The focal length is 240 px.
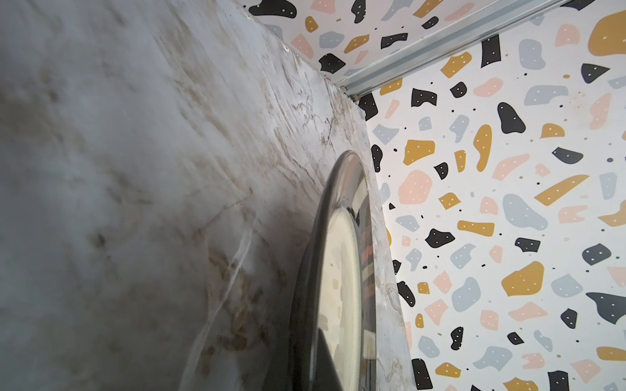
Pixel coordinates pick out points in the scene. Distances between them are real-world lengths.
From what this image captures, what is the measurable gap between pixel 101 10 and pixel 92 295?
0.105 m

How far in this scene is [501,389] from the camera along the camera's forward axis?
41.1 centimetres

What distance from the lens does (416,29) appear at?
387 millimetres

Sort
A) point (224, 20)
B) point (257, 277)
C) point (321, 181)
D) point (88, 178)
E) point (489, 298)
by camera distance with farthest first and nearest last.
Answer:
point (489, 298), point (321, 181), point (224, 20), point (257, 277), point (88, 178)

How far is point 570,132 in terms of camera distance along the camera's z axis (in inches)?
14.36

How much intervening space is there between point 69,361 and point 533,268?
1.727 feet

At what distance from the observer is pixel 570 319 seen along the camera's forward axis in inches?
14.61

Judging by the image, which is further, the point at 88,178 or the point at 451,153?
the point at 451,153

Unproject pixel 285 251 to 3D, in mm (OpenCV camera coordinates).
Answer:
(-20, 37, 168)

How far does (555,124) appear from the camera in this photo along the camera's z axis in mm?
371

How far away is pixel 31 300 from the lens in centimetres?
6.3

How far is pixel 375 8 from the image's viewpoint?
327 mm

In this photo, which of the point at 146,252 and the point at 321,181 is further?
the point at 321,181

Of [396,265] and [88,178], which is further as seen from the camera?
[396,265]

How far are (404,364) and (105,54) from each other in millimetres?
481

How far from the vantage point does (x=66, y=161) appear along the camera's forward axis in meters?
0.077

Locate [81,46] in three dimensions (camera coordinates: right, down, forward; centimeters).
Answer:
(-8.7, -5.2, 8.8)

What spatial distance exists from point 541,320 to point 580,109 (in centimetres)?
29.3

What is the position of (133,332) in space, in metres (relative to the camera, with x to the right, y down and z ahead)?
(-0.066, 0.047, 0.082)

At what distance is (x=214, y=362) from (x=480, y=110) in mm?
477

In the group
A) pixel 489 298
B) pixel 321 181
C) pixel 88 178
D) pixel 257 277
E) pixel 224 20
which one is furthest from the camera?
pixel 489 298

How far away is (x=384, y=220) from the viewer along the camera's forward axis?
442 mm

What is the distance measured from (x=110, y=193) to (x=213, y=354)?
7.8 centimetres
